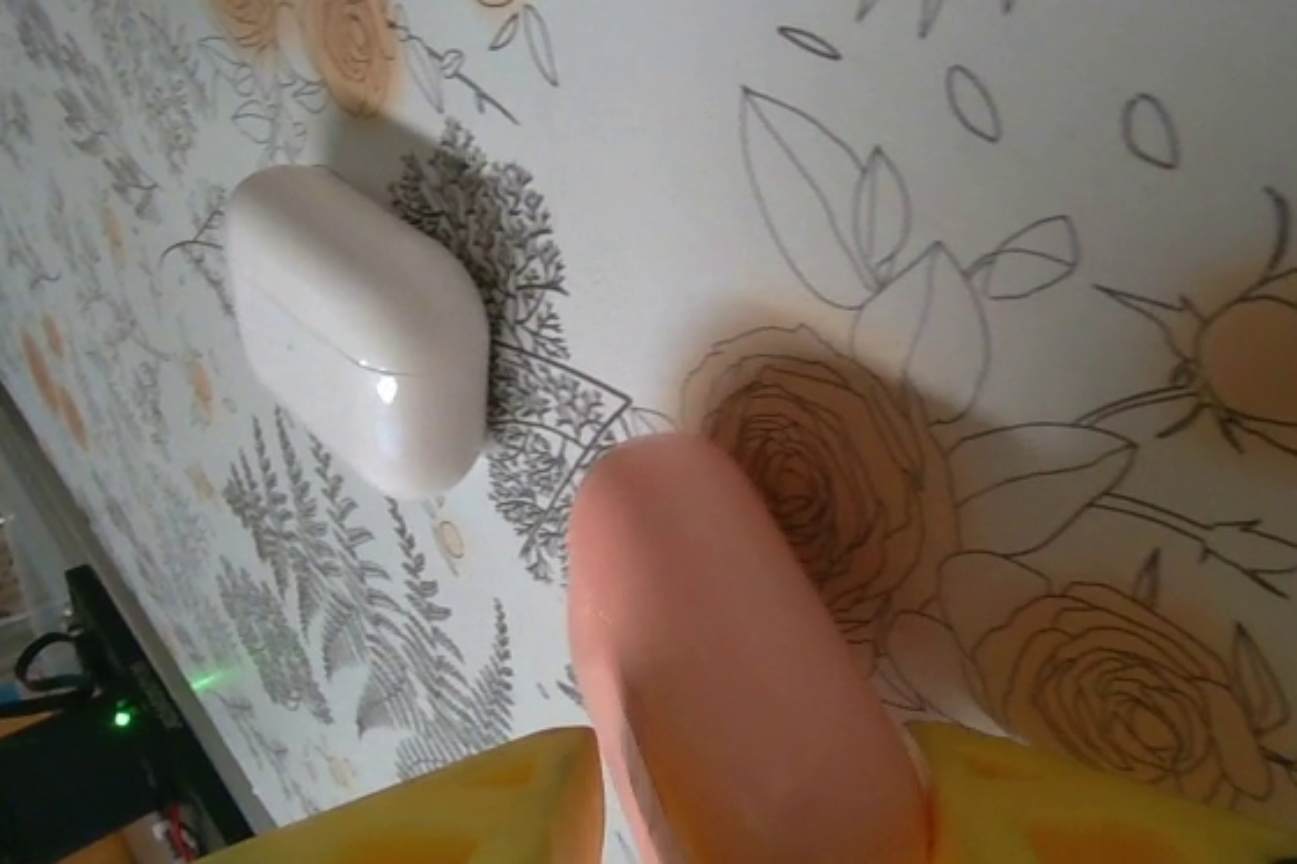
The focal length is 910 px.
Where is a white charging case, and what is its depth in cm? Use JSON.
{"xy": [362, 348], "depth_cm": 12.9}
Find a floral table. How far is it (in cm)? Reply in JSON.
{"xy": [1196, 75], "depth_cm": 6.7}
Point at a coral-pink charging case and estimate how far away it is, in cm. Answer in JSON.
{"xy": [728, 631], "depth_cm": 8.7}
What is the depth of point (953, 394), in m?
0.090
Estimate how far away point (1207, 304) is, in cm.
7.2
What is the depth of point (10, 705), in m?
0.422
